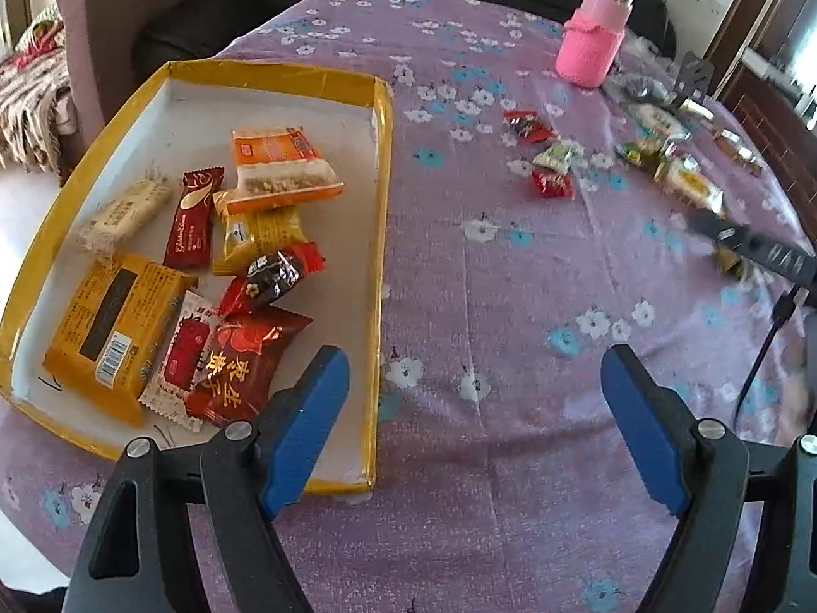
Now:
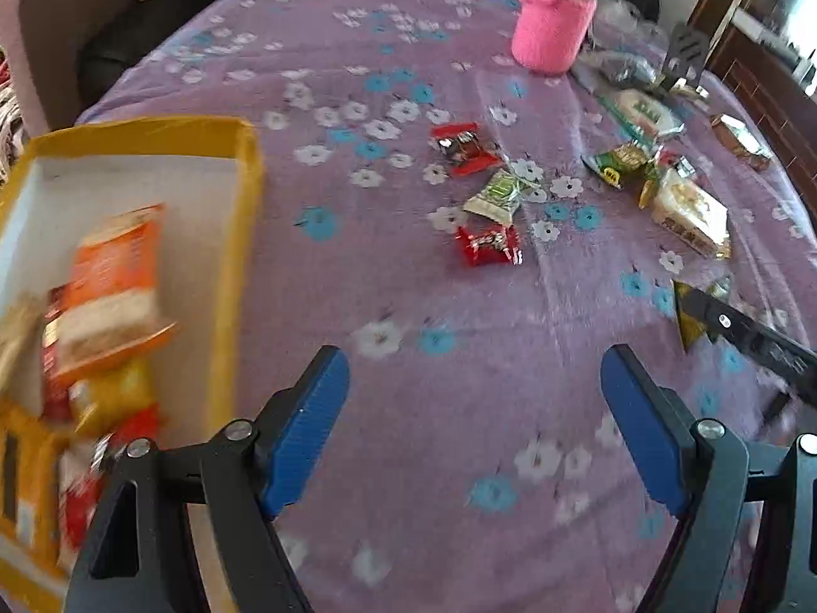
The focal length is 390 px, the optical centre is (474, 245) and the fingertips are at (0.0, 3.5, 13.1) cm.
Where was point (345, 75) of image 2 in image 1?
[438, 65]
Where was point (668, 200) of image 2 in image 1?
[676, 178]
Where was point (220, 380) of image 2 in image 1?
[380, 229]
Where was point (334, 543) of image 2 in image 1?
[445, 367]
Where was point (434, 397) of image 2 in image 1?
[520, 269]
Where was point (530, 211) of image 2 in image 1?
[577, 171]
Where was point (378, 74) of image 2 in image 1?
[463, 68]
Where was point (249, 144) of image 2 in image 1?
[384, 94]
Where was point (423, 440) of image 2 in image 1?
[513, 295]
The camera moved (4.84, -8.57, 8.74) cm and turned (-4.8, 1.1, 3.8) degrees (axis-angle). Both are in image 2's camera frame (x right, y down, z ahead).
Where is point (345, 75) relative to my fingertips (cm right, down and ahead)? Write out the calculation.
In image 1: (438, 65)
Lens distortion: too large to triangulate
Estimated depth ≈ 29.5 cm
Right of the camera ≈ -10.9 cm
Down from the camera ≈ -14.4 cm
Offset = (right, down, depth) - fingertips = (-10.9, -14.4, 29.5) - (0.0, 3.5, 13.1) = (-10.9, -17.9, 16.4) cm
Would closing now pinch that exact spot? no
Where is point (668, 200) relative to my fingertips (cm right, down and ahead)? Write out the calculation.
In image 1: (676, 178)
Lens distortion: too large to triangulate
Estimated depth ≈ 30.6 cm
Right of the camera ≈ 16.8 cm
Down from the camera ≈ -4.0 cm
Offset = (right, down, depth) - fingertips = (16.8, -4.0, 30.6) - (0.0, 3.5, 13.1) = (16.8, -7.5, 17.5) cm
Would closing now pinch that exact spot? no
